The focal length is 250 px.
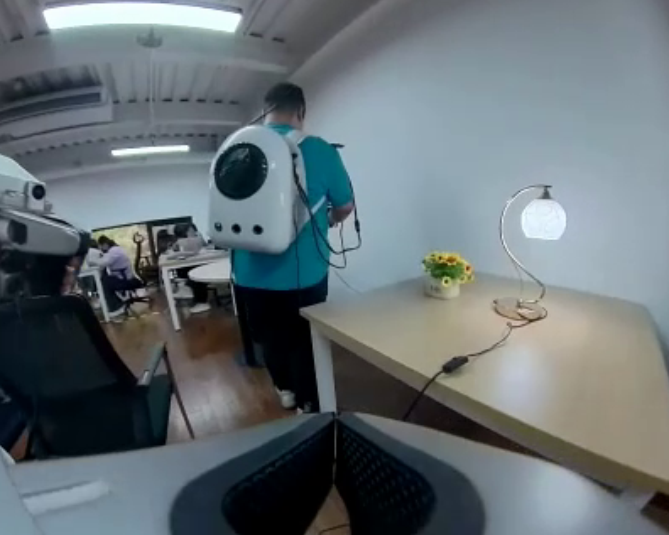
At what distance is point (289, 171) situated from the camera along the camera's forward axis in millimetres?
765

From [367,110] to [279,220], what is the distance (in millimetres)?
1376

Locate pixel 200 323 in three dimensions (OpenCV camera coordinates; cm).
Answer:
(-150.1, 60.2, 261.2)

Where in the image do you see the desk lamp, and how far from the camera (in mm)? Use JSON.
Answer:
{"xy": [543, 218], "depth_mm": 579}

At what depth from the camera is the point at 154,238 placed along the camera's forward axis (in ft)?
14.041

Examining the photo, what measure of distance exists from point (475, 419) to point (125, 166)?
17.547 feet

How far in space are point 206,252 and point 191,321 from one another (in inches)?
32.08

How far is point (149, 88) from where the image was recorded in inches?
92.23

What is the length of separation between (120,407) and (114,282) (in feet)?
10.915

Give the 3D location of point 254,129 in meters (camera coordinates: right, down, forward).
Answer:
(-0.246, -0.428, 0.725)

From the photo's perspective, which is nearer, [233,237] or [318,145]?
[233,237]

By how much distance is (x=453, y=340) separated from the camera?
0.555 m

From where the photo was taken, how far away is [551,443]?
24.2 cm

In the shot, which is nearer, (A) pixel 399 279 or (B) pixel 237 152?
(B) pixel 237 152

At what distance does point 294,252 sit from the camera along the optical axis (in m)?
0.946

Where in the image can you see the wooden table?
(597, 390)

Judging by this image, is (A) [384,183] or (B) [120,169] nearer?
(A) [384,183]

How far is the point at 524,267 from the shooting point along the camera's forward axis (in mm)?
1015

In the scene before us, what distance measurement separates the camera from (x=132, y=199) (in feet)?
12.888
